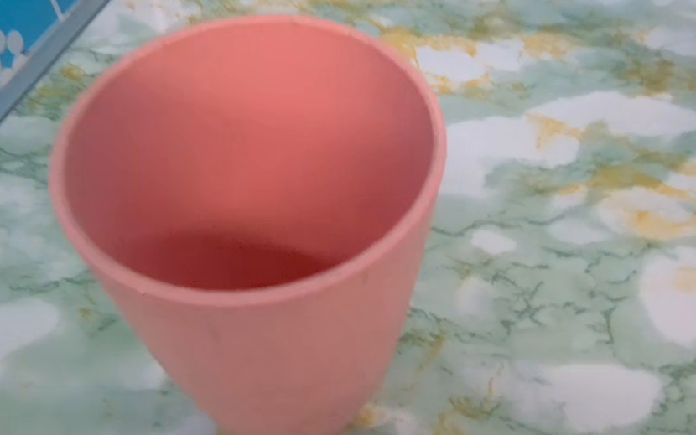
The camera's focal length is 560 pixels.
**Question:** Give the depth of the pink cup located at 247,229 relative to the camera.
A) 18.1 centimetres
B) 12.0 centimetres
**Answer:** A) 18.1 centimetres

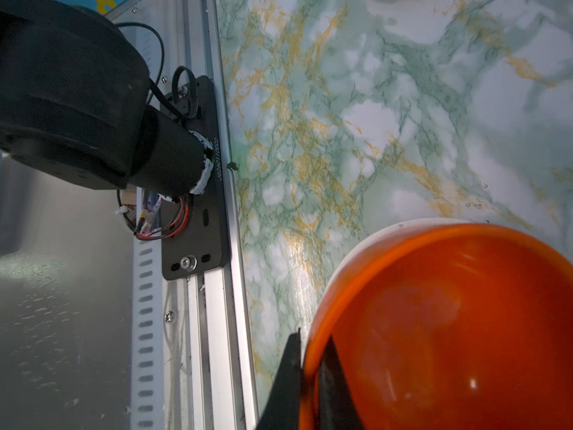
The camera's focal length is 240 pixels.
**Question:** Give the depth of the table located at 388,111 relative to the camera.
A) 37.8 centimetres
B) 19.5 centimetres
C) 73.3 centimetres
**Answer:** B) 19.5 centimetres

